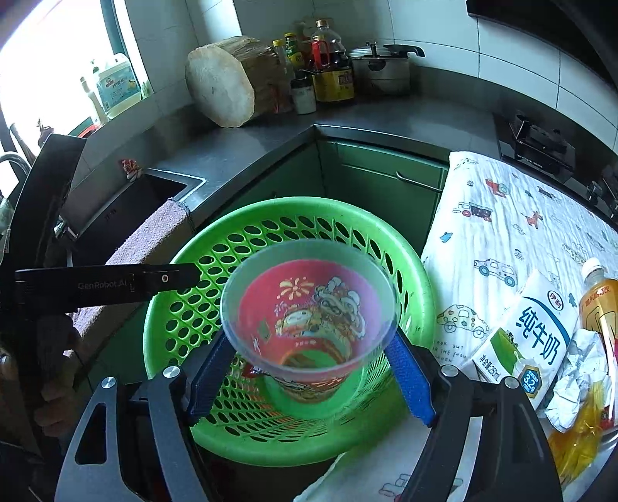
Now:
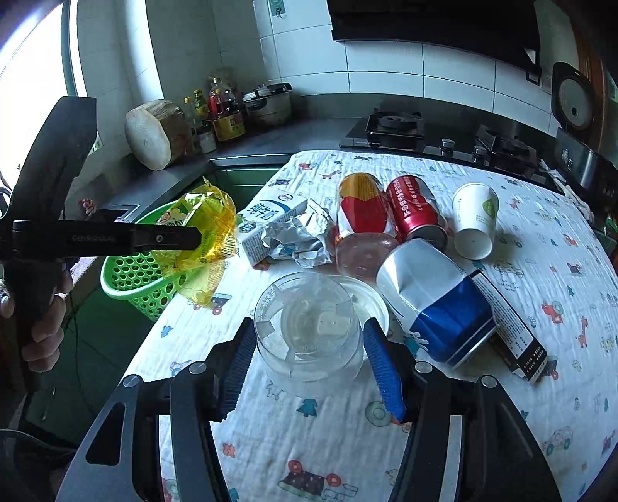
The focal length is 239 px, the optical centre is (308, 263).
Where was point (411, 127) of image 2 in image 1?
[557, 149]
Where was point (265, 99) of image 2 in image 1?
[383, 59]
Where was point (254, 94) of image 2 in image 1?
[369, 50]
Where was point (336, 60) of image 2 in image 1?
[466, 37]
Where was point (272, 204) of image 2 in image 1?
[544, 315]
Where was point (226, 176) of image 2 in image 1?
[334, 151]
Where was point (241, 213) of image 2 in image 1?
[510, 332]
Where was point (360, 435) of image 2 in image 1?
out of view
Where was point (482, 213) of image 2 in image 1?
out of view
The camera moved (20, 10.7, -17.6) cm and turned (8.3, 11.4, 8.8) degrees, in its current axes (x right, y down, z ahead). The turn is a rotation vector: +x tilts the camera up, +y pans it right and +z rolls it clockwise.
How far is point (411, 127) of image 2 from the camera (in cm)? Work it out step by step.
Same point in image 1: (557, 149)
Lens distortion: too large to triangulate
Depth by eye ~ 63.1 cm
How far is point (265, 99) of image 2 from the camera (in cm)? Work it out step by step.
Same point in image 1: (383, 59)
Lens distortion: too large to triangulate
Depth by eye ~ 77.7 cm
